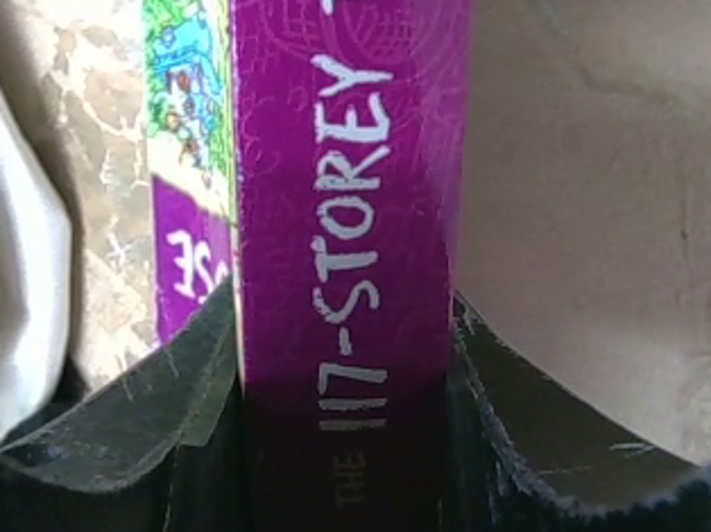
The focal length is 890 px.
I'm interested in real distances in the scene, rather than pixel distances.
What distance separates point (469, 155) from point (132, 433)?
0.116m

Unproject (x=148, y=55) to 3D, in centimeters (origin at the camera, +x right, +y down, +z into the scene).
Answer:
(-4.8, -4.9, 20.4)

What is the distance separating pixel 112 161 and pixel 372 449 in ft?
0.621

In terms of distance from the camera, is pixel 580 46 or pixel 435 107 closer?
pixel 435 107

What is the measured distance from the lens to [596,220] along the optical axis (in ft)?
0.553

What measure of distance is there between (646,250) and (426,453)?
0.265 feet

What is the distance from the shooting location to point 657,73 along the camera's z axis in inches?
5.95

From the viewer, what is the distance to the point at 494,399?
0.296 feet

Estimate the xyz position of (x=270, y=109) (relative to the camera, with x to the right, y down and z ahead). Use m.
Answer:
(-0.008, -0.014, 0.081)

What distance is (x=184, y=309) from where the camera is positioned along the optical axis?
0.217 m

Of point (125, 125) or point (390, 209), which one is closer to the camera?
point (390, 209)

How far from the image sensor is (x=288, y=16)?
77 mm

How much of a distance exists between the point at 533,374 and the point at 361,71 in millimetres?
40

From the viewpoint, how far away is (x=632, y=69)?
15.4 centimetres

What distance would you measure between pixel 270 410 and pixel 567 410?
0.102ft

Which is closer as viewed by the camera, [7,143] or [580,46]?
[580,46]

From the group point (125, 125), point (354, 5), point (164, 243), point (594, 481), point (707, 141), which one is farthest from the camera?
point (125, 125)

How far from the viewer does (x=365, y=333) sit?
0.307ft

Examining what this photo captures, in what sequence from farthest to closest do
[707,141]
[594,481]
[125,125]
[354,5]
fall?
[125,125] → [707,141] → [354,5] → [594,481]

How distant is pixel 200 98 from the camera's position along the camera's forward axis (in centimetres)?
18.8

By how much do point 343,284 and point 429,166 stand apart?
1.5 centimetres

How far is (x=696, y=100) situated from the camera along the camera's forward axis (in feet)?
0.487

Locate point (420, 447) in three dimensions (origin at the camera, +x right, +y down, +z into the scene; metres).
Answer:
(0.007, 0.020, 0.101)
